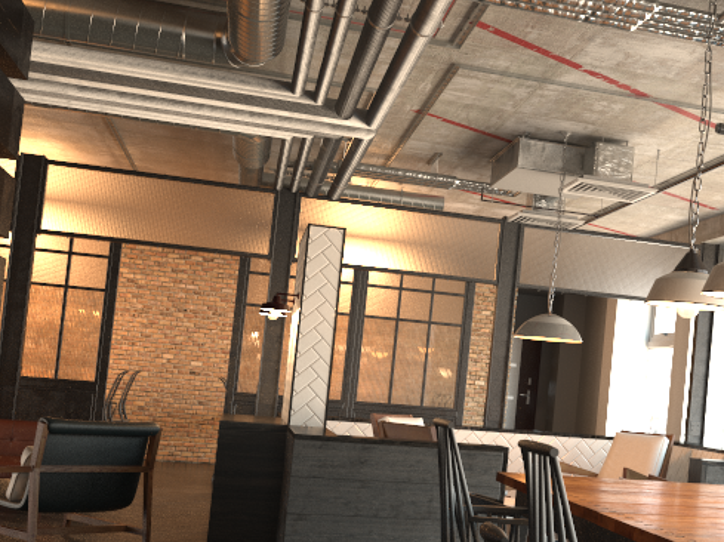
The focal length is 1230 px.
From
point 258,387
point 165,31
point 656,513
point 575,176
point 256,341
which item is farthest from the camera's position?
point 256,341

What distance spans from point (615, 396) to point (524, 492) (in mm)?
10540

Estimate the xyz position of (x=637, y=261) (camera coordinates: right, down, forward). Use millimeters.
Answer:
(2573, -109, 11592)

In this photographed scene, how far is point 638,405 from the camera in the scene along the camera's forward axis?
1516 centimetres

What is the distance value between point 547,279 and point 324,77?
5.09 m

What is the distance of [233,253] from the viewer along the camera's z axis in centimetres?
1125

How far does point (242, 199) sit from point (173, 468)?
451 centimetres

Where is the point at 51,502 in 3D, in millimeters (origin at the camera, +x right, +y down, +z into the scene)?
(-1704, 1345, 7798)

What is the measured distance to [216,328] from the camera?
15978 mm

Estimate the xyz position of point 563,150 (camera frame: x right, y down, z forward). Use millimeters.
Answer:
(1526, -942, 9544)

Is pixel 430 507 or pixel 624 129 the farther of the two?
pixel 624 129

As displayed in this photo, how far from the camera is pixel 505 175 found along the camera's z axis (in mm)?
9954

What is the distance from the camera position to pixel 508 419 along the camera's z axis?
737 inches

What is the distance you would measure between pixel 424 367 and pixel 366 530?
5418mm

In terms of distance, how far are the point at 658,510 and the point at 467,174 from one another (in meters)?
7.71

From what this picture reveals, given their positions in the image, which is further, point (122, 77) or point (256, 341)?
point (256, 341)

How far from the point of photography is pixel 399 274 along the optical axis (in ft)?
40.8

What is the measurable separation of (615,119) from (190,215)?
4185 mm

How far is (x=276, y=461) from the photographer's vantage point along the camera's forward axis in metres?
8.18

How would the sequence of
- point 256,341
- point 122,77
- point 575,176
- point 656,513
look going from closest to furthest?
point 656,513 → point 122,77 → point 575,176 → point 256,341

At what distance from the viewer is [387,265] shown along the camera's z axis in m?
11.4

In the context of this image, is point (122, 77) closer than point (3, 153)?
No

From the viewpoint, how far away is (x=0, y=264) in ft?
21.3
